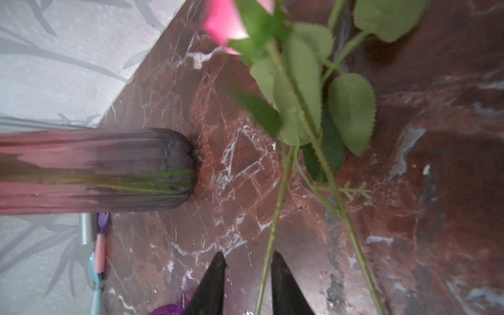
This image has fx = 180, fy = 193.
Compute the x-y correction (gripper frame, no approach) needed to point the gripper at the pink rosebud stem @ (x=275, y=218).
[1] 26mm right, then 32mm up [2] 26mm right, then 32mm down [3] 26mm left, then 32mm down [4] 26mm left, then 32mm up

2

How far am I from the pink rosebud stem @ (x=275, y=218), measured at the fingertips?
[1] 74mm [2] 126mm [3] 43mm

1

